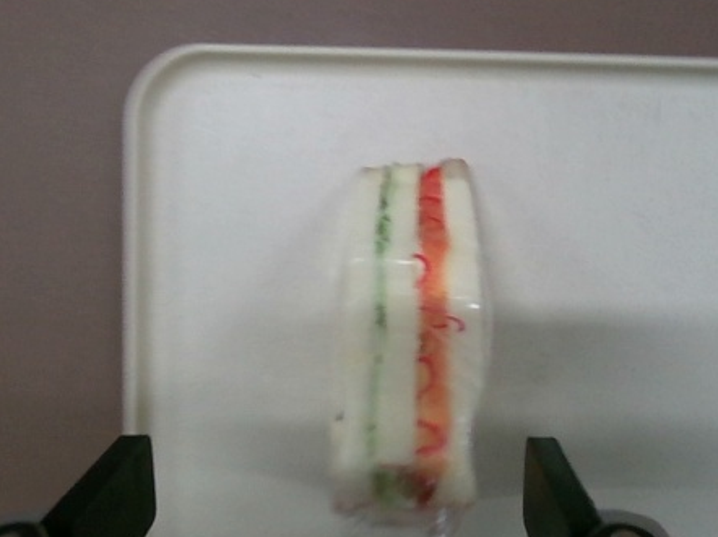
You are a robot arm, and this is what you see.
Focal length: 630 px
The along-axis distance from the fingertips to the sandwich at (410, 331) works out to five centimetres.
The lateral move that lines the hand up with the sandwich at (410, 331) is two centimetres to the right.
